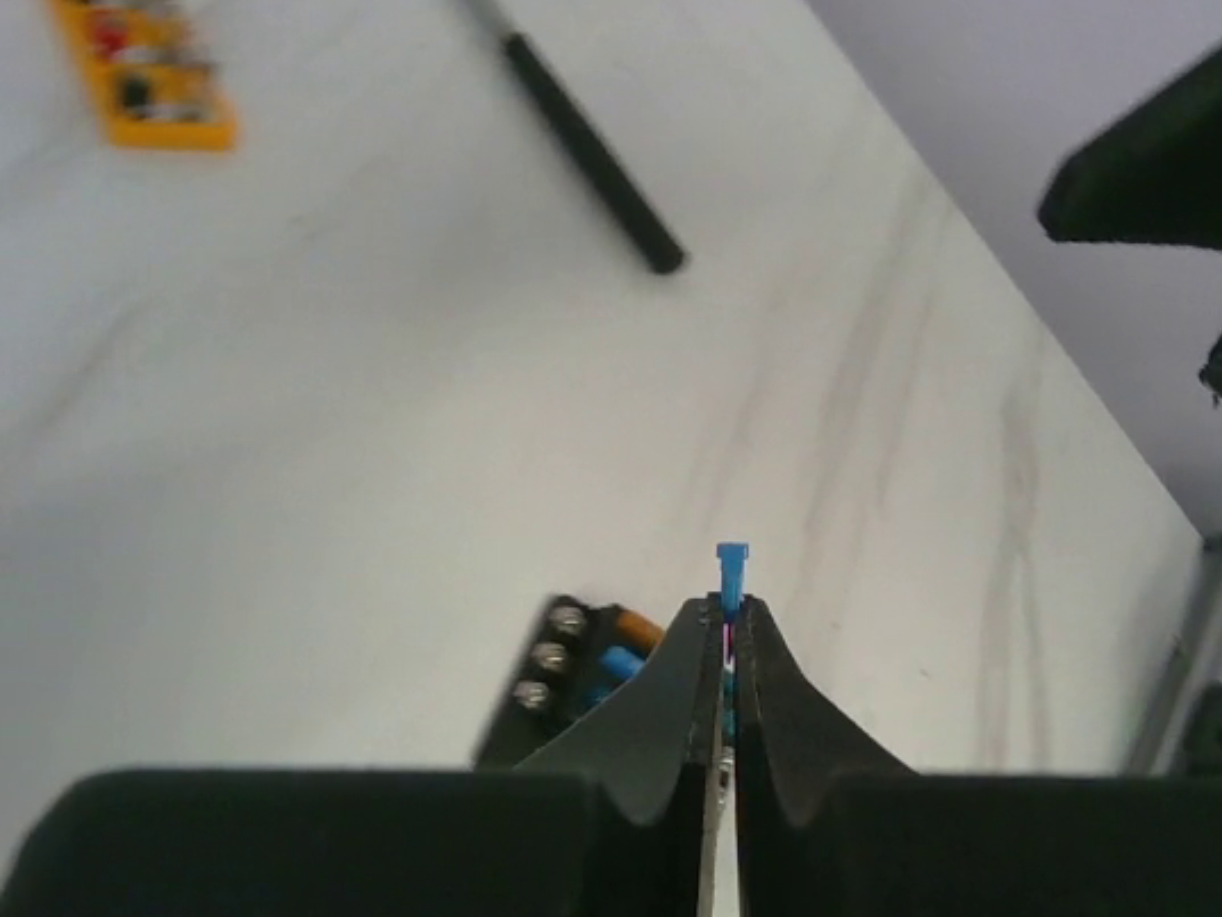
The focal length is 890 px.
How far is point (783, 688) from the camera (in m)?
0.103
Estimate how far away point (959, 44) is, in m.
0.631
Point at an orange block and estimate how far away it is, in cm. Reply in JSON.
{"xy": [149, 58], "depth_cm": 29.1}
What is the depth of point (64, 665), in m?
0.222
